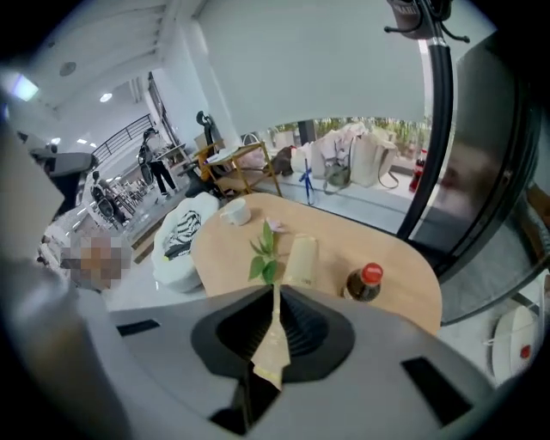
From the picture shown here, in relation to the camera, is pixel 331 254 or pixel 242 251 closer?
pixel 331 254

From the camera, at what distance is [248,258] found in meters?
0.43

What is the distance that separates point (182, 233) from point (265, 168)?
96.1 centimetres

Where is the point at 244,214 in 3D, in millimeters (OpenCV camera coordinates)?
(-141, -35, 543)

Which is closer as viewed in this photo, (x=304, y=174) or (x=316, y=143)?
(x=316, y=143)

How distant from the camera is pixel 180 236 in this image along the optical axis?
3.350 feet

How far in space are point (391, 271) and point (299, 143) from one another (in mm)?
1592

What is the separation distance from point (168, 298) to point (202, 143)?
208.4 cm

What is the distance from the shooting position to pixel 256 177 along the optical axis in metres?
1.02

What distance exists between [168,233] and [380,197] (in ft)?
5.76

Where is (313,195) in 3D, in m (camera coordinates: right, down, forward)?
(0.277, -0.210, 0.976)

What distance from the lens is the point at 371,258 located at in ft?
1.04

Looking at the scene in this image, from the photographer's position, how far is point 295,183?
1.02m

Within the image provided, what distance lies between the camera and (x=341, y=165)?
0.69 m

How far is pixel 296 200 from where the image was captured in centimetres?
116.7

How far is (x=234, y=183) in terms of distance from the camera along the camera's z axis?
1018 mm

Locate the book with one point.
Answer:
(301, 257)

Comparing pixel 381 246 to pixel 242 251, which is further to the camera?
pixel 242 251
